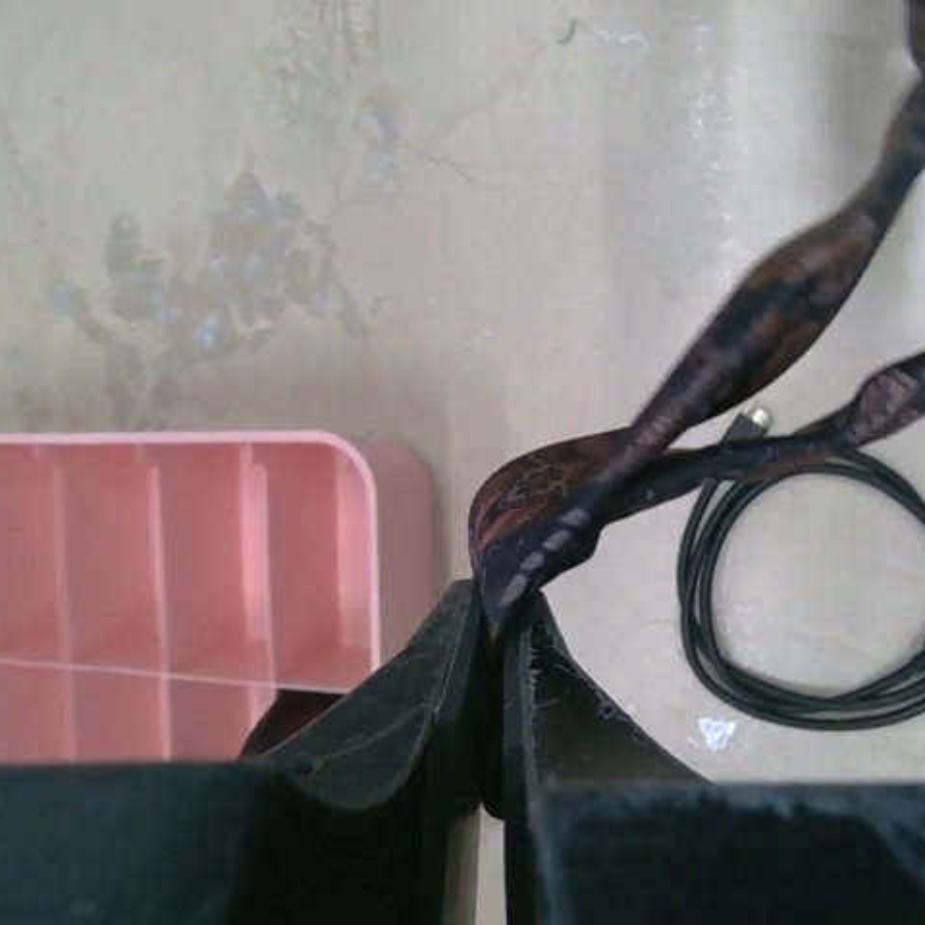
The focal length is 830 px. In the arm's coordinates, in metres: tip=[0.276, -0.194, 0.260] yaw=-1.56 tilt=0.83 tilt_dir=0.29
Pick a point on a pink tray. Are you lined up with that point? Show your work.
Pink tray: pixel (114, 579)
Where the gripper would land if lowered straight down: (675, 491)
Offset right in the image ≈ -0.294 m
Offset up in the image ≈ -0.055 m
Image right, in the arm's axes = (cos(yaw), sin(yaw)) = (cos(-1.56), sin(-1.56)) = (0.011, -1.000)
Image up, in the arm's axes = (-sin(yaw), cos(yaw)) = (1.000, 0.011)
Move = offset right * image right + offset up * image up = -0.294 * (0.011, -1.000) + (-0.055) * (1.000, 0.011) = (-0.058, 0.293) m
Target = tip + move = (0.276, -0.194) + (-0.058, 0.293) = (0.218, 0.099) m
Length of the move = sqrt((-0.058)^2 + 0.293^2) = 0.299 m
Lined up (within 0.02 m)? 0.299 >= 0.02, so no
